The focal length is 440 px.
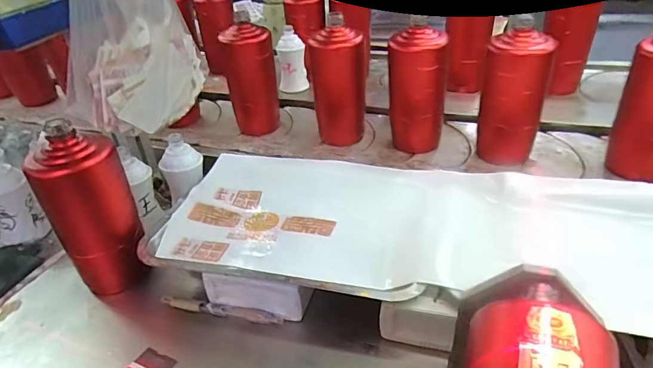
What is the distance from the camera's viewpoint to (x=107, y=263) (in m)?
0.48

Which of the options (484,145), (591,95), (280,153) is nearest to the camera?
(484,145)

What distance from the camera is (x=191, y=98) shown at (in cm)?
59.2

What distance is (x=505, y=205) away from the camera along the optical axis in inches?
19.28

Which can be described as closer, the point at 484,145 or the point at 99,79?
the point at 99,79

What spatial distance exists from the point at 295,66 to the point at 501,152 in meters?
0.42

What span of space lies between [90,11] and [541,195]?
52.8cm

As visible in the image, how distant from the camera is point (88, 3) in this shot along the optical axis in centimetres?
44.5

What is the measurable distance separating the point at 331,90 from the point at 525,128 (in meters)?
0.28

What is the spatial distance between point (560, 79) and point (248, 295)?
660 millimetres

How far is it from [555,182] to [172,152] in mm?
476

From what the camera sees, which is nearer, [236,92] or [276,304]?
[276,304]

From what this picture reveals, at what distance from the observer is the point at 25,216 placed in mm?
568

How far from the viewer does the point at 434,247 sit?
1.464ft

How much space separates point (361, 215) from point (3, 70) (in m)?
0.84

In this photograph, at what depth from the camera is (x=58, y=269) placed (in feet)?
1.78

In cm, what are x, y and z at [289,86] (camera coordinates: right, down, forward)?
(-7.2, -19.0, 85.4)

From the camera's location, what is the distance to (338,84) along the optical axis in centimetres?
64.4

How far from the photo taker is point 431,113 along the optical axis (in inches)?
24.70

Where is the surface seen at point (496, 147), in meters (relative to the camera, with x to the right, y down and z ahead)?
(0.239, -0.051, 0.611)

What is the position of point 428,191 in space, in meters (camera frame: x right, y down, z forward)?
(0.121, 0.009, 0.518)

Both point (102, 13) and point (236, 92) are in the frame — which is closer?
point (102, 13)

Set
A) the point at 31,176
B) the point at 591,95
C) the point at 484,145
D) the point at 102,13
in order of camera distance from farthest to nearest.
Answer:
the point at 591,95 → the point at 484,145 → the point at 102,13 → the point at 31,176
